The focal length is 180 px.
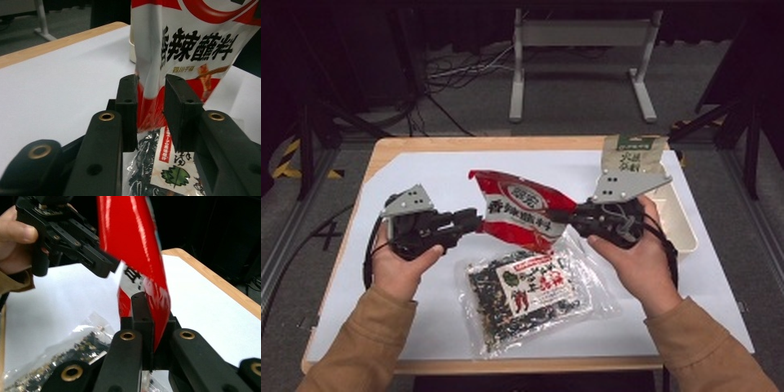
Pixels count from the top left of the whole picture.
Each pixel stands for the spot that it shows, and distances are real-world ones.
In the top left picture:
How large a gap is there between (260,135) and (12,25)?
2.291 m

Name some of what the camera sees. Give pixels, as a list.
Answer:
- packet (195, 45)

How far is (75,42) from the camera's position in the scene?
485mm

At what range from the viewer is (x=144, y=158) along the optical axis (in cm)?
23.0

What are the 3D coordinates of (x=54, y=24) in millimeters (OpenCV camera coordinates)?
(-854, -838, 2044)

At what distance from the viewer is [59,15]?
7.347ft

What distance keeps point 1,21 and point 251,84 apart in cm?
223.9

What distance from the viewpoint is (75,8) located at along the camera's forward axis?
249.0 cm

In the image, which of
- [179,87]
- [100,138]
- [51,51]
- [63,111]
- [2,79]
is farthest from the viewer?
[51,51]

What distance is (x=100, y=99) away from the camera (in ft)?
1.096

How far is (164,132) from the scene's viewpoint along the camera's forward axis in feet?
0.871

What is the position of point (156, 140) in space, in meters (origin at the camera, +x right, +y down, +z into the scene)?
(0.037, 0.062, 0.253)

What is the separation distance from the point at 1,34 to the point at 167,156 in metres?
2.075

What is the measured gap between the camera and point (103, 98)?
0.336 metres

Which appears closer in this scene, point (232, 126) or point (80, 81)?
point (232, 126)

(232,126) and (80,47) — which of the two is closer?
(232,126)

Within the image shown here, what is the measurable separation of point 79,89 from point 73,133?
0.102m

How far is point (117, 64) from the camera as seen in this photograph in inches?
16.85
